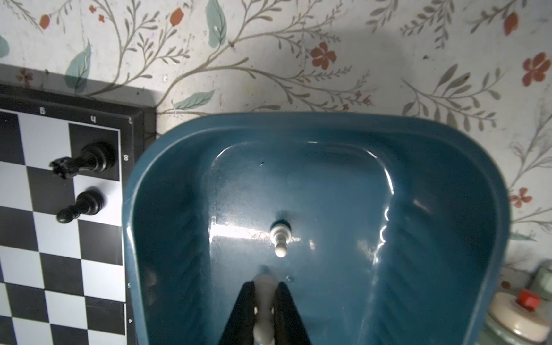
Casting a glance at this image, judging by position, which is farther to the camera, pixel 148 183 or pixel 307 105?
pixel 307 105

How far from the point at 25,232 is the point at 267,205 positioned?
6.98 inches

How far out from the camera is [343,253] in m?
0.167

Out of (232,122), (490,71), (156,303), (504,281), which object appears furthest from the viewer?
(504,281)

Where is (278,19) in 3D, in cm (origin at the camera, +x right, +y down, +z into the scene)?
(0.1, -8.6, 12.9)

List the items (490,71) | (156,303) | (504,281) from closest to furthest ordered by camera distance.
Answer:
(156,303)
(490,71)
(504,281)

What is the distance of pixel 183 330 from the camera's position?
145mm

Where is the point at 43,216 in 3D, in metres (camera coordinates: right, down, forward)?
(-0.165, 0.030, 0.145)

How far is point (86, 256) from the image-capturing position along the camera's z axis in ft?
0.504

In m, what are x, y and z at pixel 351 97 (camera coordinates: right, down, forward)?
(0.048, -0.045, 0.141)

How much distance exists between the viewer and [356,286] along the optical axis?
174 millimetres

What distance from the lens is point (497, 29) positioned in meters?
0.132

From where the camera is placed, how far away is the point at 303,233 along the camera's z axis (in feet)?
0.532

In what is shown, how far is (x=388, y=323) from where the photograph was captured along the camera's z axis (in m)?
0.165

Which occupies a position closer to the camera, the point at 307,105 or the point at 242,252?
the point at 307,105

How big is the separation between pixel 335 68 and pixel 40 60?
7.54 inches

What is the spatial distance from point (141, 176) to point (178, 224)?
0.171ft

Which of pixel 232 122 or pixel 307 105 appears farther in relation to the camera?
pixel 307 105

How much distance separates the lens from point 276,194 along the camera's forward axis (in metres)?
0.154

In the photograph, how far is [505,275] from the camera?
174 mm

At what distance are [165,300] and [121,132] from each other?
3.89 inches

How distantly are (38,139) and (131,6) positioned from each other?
0.099 m

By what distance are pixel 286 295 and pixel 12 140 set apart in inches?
7.51
